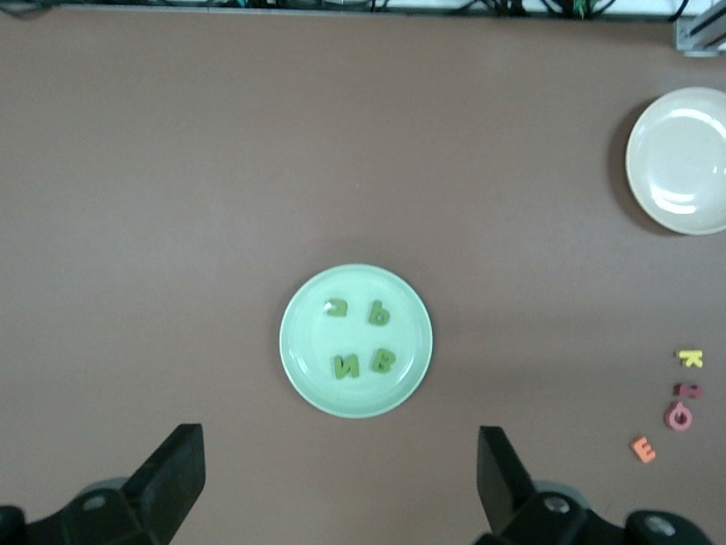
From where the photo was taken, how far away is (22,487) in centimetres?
61.7

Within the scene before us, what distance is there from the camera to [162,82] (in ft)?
2.061

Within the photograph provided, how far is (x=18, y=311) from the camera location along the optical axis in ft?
2.030

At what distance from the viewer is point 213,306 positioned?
24.70 inches

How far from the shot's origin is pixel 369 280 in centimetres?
62.5

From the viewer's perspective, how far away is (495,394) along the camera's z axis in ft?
2.094

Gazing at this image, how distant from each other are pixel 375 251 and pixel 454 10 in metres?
0.355

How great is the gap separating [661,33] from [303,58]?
0.509 meters

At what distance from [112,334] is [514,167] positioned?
59.2 centimetres

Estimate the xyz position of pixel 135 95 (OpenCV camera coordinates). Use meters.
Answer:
(-0.306, -0.238, 0.627)

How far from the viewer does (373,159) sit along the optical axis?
636mm

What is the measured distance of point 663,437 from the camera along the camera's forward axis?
646 mm

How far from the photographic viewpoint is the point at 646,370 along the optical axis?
64.6 centimetres

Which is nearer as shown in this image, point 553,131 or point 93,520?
point 93,520

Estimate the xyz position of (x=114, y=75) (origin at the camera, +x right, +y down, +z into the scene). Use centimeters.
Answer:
(-33.3, -26.5, 62.6)

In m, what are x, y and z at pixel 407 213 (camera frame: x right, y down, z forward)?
(0.061, -0.081, 0.637)

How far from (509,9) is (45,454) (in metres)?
0.877

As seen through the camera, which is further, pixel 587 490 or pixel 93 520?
pixel 587 490

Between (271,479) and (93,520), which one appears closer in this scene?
(93,520)

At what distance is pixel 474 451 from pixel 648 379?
268 mm

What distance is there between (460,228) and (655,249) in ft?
0.926
